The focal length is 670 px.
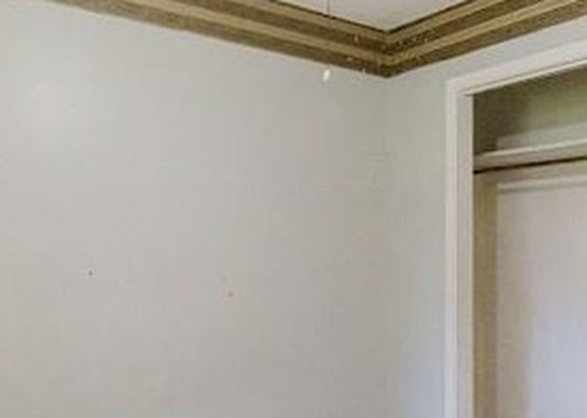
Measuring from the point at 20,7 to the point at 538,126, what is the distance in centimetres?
272

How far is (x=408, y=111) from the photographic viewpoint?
373cm

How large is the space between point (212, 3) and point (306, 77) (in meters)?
0.62

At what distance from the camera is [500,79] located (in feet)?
10.6

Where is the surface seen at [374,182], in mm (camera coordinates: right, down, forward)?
(462, -142, 3791)

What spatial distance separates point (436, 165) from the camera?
3.52 metres

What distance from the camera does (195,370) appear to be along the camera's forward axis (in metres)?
3.08

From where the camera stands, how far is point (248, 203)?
332 cm

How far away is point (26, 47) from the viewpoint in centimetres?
281

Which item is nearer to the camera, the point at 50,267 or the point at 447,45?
the point at 50,267

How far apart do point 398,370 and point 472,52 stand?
1734 mm

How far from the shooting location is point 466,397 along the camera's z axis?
3355mm

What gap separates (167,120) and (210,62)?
0.37 m

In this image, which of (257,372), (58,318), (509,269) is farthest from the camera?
(509,269)

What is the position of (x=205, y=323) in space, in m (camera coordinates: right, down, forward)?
(-0.41, 0.54, 3.13)

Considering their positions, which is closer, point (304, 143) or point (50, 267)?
point (50, 267)

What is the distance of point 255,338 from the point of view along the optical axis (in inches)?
129

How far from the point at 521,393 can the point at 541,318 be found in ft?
1.57

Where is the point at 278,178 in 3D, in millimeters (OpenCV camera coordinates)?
(-72, -148, 3421)

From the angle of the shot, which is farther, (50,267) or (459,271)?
(459,271)

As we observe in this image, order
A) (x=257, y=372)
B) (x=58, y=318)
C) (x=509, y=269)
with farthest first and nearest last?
(x=509, y=269), (x=257, y=372), (x=58, y=318)

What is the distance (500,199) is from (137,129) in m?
2.22

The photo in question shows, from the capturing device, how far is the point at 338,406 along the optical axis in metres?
3.52
